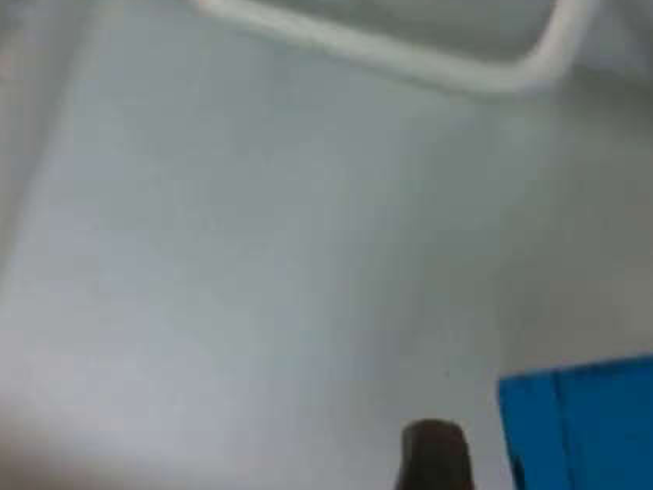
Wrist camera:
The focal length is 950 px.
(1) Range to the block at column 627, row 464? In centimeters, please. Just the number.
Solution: 21.0
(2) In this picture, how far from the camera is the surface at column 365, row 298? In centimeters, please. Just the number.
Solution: 29.5
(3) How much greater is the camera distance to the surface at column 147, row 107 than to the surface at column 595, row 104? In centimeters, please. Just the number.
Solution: 4.0
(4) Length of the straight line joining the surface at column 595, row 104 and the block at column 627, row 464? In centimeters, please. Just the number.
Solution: 10.5
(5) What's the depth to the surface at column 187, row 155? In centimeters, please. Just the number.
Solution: 30.4
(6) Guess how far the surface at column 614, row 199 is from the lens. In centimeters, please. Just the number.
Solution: 27.3
